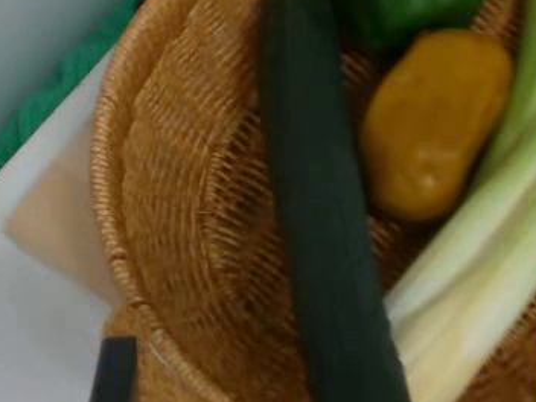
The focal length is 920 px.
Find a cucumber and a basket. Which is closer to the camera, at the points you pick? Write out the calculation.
Cucumber: pixel (355, 373), depth ~ 33.1 cm
Basket: pixel (181, 198), depth ~ 44.2 cm
Compare the depths: 33.1 < 44.2
Closer: cucumber
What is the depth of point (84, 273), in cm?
44.9
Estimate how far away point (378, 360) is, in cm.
33.4
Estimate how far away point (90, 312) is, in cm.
45.1
